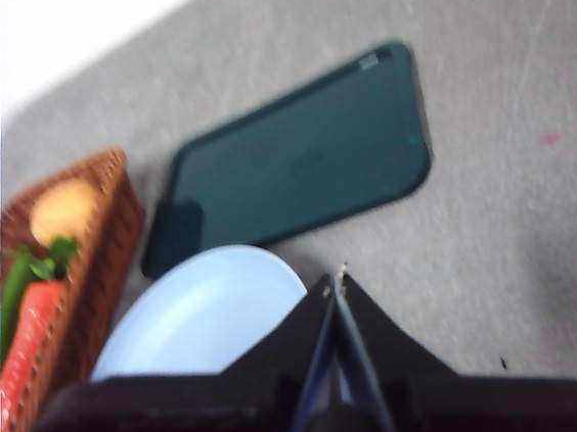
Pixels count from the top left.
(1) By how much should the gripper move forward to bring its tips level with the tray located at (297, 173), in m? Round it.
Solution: approximately 0.25 m
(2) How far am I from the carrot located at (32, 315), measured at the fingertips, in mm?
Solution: approximately 349 mm
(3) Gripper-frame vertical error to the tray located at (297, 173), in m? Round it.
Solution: 0.04 m down
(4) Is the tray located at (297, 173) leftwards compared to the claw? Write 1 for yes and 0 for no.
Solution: 1
